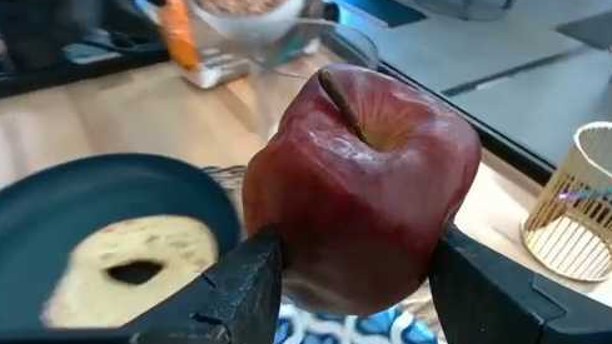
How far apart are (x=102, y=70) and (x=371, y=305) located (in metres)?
0.511

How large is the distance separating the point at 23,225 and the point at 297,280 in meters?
0.287

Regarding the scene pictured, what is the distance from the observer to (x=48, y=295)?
0.270 meters

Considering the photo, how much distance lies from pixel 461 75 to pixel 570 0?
5.803 feet

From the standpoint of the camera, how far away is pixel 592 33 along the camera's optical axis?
2.569m

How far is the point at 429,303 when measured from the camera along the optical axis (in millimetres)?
287

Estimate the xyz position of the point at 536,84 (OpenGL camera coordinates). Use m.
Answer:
(1.219, 0.464, -2.082)

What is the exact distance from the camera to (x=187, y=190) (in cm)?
33.0

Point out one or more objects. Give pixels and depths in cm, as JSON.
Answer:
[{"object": "red apple", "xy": [359, 190], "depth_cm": 9.0}, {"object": "bowl", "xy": [353, 333], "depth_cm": 23.4}]

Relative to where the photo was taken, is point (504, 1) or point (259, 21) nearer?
point (259, 21)

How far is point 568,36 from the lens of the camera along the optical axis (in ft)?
8.405

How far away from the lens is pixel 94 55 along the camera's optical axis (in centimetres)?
50.1

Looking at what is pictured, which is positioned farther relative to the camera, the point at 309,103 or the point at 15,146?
the point at 15,146

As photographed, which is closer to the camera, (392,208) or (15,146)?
(392,208)

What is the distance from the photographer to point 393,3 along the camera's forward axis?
277.6 cm

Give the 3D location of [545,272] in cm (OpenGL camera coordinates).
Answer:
(19.5, -8.2, -31.8)

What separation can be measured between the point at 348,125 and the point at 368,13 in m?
2.712

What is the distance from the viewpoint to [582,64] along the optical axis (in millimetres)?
2268
